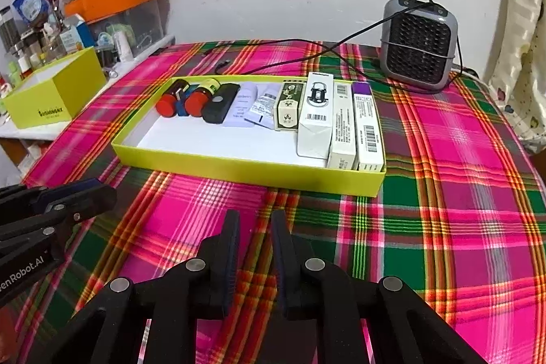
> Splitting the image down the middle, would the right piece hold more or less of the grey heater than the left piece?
More
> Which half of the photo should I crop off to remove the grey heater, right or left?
Right
